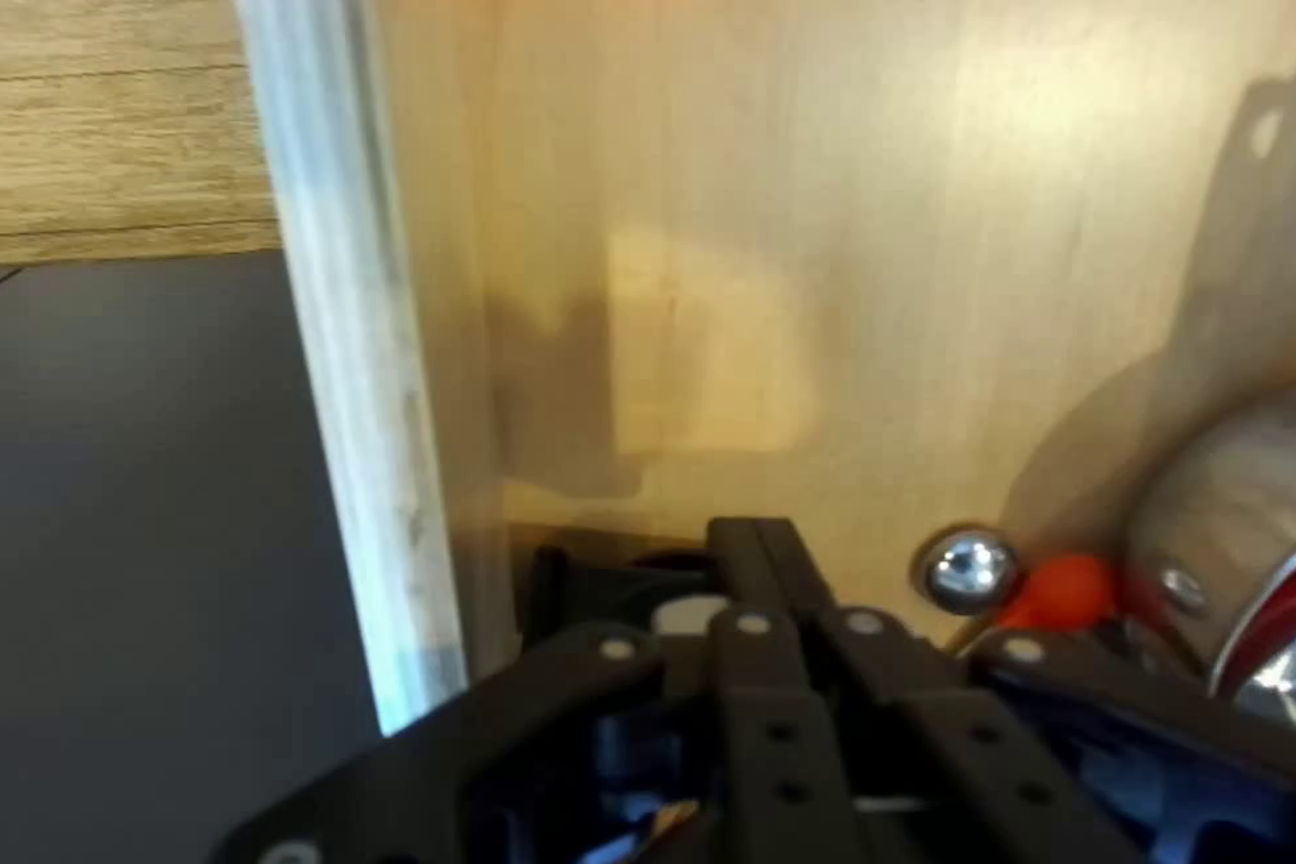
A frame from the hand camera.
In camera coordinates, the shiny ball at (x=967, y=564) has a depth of 21.7 cm.
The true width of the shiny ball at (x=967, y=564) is 2.1 cm.
